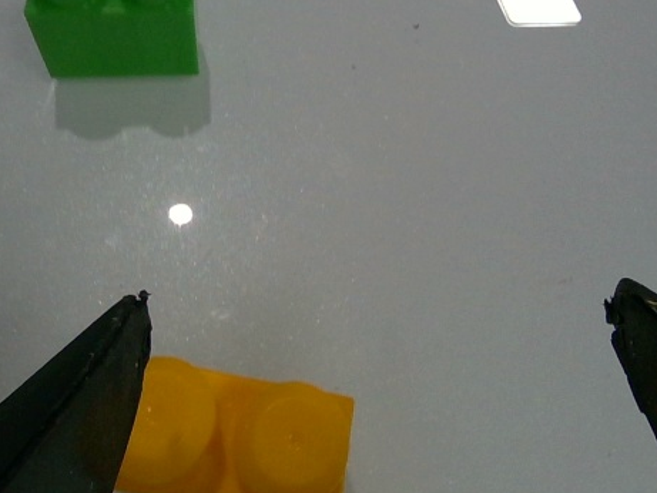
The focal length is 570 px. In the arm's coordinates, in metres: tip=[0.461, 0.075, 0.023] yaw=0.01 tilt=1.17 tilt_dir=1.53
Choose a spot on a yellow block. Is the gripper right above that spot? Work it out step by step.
Yellow block: pixel (235, 443)
Spot straight below the gripper: (296, 421)
Error right in the picture ≈ -0.019 m
Error up in the picture ≈ -0.018 m
Picture right, in the arm's axes = (cos(yaw), sin(yaw)) = (cos(0.01), sin(0.01)) = (1.000, 0.010)
Picture up, in the arm's axes = (-sin(yaw), cos(yaw)) = (-0.010, 1.000)
Move = error right * picture right + error up * picture up = -0.019 * (1.000, 0.010) + (-0.018) * (-0.010, 1.000) = (-0.019, -0.018) m
Goal = tip + move = (0.461, 0.075) + (-0.019, -0.018) = (0.442, 0.057) m
Length of the move = sqrt((-0.019)^2 + (-0.018)^2) = 0.026 m
Lined up (within 0.02 m)? 0.026 >= 0.02, so no
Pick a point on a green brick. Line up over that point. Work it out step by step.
Green brick: pixel (111, 7)
Spot straight below the gripper: (296, 421)
Error right in the picture ≈ -0.081 m
Error up in the picture ≈ 0.135 m
Picture right, in the arm's axes = (cos(yaw), sin(yaw)) = (cos(0.01), sin(0.01)) = (1.000, 0.010)
Picture up, in the arm's axes = (-sin(yaw), cos(yaw)) = (-0.010, 1.000)
Move = error right * picture right + error up * picture up = -0.081 * (1.000, 0.010) + 0.135 * (-0.010, 1.000) = (-0.082, 0.134) m
Goal = tip + move = (0.461, 0.075) + (-0.082, 0.134) = (0.379, 0.209) m
Length of the move = sqrt((-0.082)^2 + 0.134^2) = 0.157 m
Lined up already (within 0.02 m)? 0.157 >= 0.02, so no
